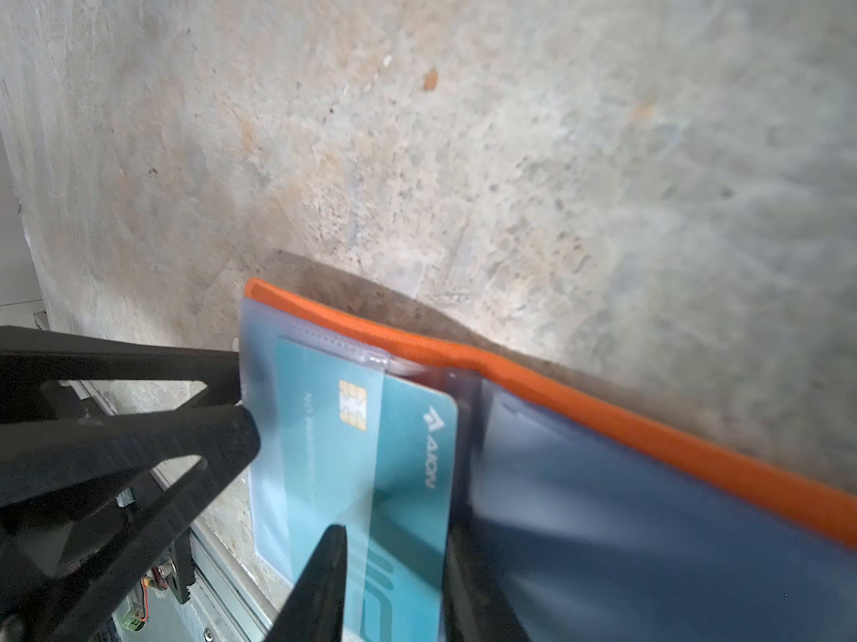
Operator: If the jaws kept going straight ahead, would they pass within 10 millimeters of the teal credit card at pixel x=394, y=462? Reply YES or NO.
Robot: NO.
